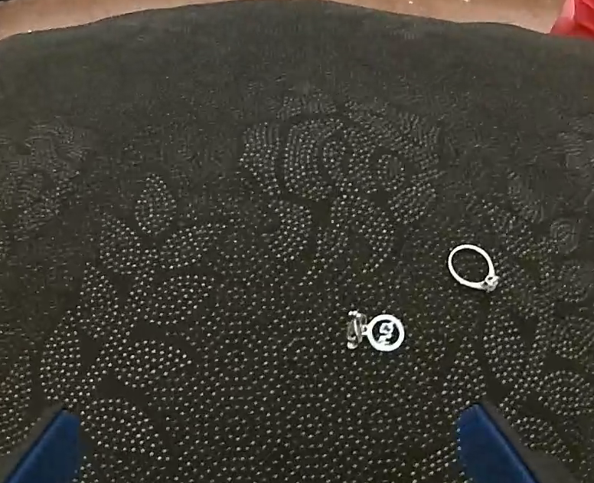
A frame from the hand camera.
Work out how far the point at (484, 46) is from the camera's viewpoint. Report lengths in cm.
27.1

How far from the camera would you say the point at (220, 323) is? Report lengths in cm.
16.4

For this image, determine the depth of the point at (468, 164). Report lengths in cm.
21.1

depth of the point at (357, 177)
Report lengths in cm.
20.3

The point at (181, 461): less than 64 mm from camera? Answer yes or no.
No.

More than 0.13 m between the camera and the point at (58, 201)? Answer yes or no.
Yes.

